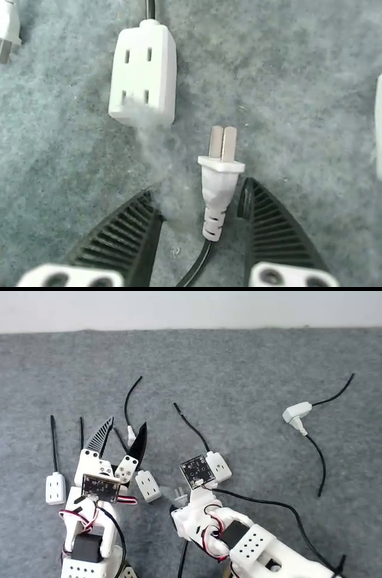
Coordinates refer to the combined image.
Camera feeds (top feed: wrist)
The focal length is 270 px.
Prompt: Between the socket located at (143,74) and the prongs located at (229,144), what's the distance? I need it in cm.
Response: 5.6cm

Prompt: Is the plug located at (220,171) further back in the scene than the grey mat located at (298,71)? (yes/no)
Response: no

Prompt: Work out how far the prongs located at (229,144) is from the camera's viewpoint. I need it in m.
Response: 0.114m

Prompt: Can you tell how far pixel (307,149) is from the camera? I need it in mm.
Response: 127mm

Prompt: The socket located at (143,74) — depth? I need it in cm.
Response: 13.3cm

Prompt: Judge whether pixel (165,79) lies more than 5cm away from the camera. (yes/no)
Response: yes

